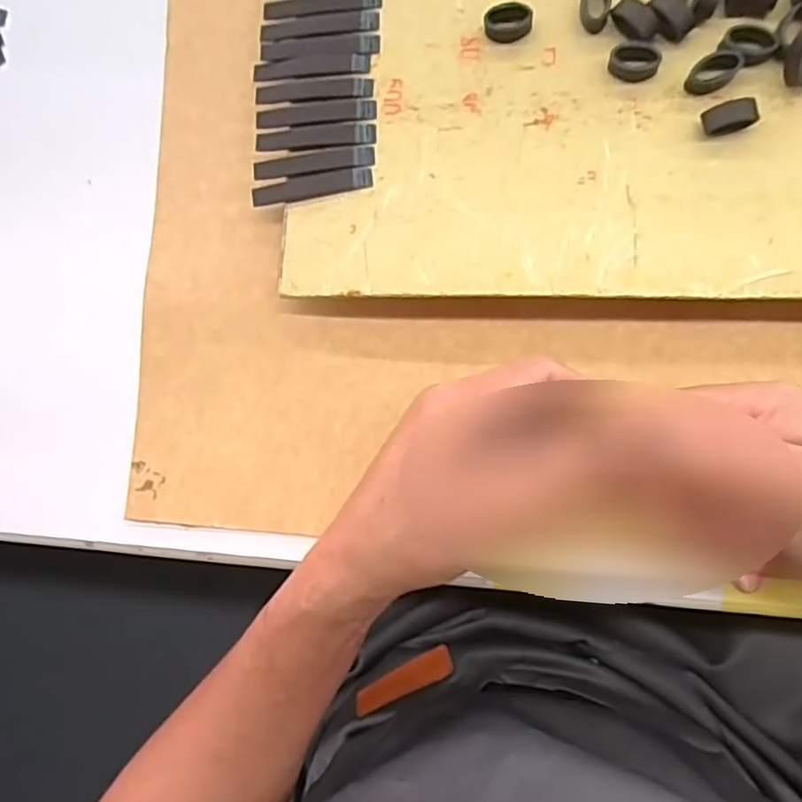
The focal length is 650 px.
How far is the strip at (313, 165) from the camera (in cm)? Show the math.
Endpoints: (253, 171), (374, 152)
Actual size: about 5.9 cm
Size in the image = sqrt((374 - 253)^2 + (171 - 152)^2) = 122 px
Distance = focal length * actual size / size in the image = 650 * 5.9 / 122 = 31.4 cm
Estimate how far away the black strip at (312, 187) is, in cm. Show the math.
Endpoints: (252, 199), (372, 174)
Actual size: about 5.9 cm
Size in the image = sqrt((372 - 252)^2 + (199 - 174)^2) = 123 px
Distance = focal length * actual size / size in the image = 650 * 5.9 / 123 = 31.2 cm
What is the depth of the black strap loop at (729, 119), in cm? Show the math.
Endpoints: (701, 124), (758, 109)
Actual size: about 2.6 cm
Size in the image = sqrt((758 - 701)^2 + (124 - 109)^2) = 59 px
Distance = focal length * actual size / size in the image = 650 * 2.6 / 59 = 28.6 cm
